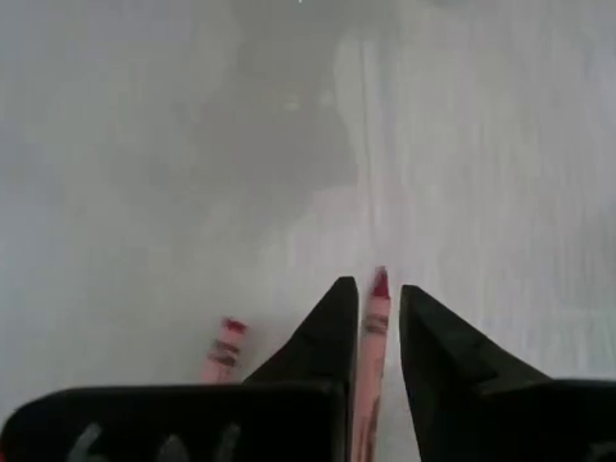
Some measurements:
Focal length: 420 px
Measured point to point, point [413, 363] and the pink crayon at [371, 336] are 12.3 cm apart.
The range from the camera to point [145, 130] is 23.2 cm.
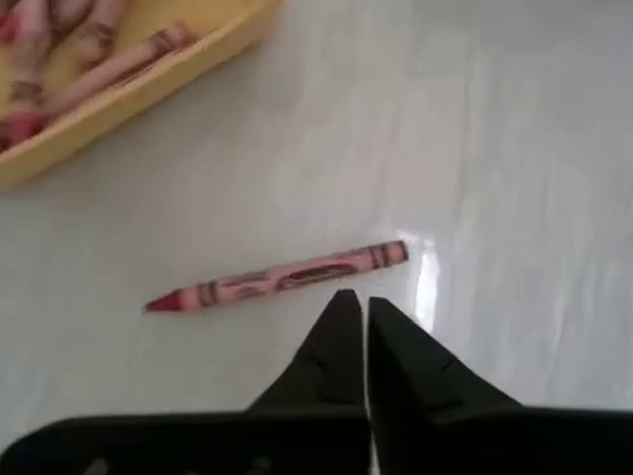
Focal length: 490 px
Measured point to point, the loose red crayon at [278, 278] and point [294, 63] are 8.3 cm apart.
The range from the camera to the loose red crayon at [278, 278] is 17.0 cm.
